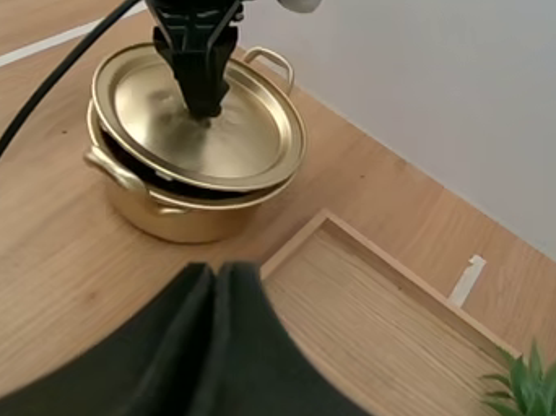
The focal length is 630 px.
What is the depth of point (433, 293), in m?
0.494
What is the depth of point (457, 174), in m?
0.617
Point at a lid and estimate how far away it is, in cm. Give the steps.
Location: (246, 150)
Edges: (93, 100), (304, 140)
Apparent size = √((304 − 93)² + (140 − 100)²) = 215 px
Actual size ≈ 16.3 cm
Depth = focal length × actual size / apparent size = 630 × 16.3 / 215 = 47.8 cm
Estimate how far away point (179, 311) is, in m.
0.091
